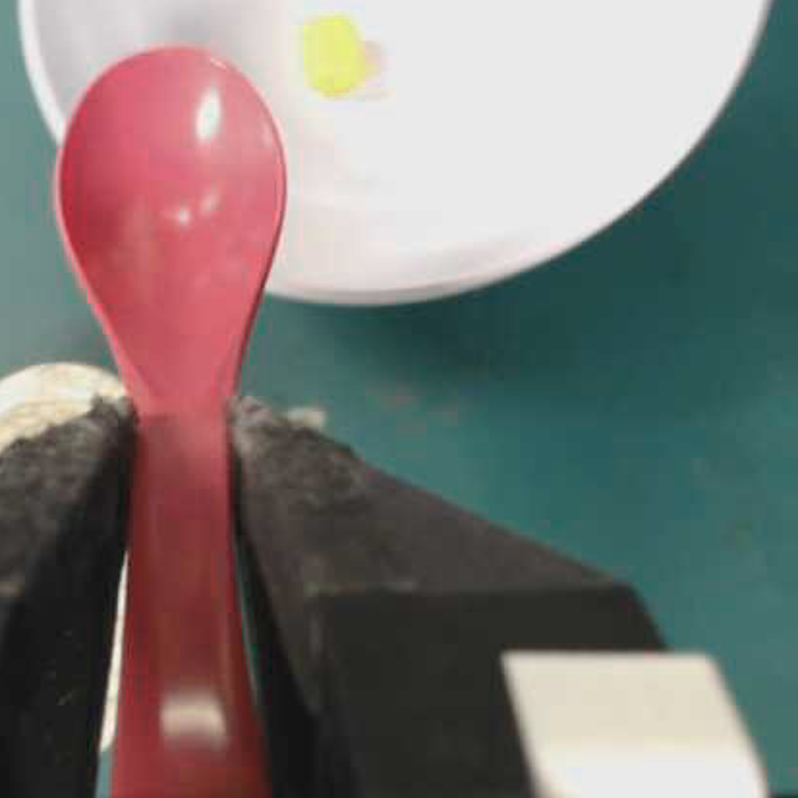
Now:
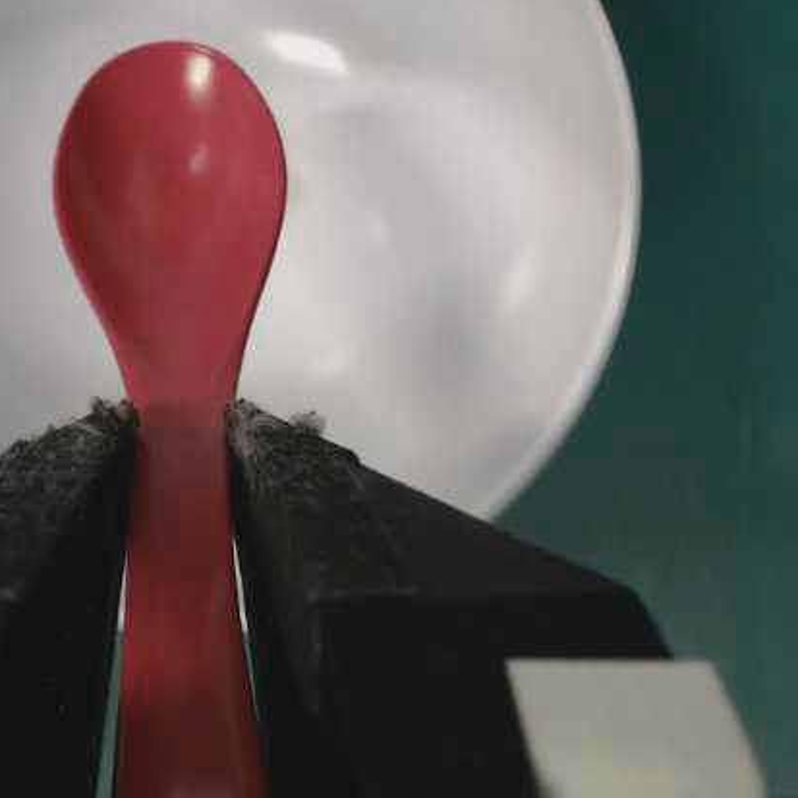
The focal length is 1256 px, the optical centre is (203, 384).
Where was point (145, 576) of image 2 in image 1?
moved
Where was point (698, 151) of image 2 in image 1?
out of view
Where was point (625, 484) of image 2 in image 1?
[774, 324]
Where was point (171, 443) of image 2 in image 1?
moved
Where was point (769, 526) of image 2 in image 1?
out of view
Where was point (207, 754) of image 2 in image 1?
moved
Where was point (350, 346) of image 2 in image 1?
[506, 167]
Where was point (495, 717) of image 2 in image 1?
on the gripper
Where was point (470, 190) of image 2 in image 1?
[610, 26]
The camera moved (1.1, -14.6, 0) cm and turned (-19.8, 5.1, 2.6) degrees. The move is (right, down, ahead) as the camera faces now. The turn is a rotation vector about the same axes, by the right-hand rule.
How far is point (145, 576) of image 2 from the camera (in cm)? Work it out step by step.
Match in image 1: it moved, so can't triangulate
Depth by eye ~ 15.3 cm
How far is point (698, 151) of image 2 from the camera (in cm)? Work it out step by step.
Match in image 1: out of view, so can't triangulate
Depth by eye ~ 28.2 cm
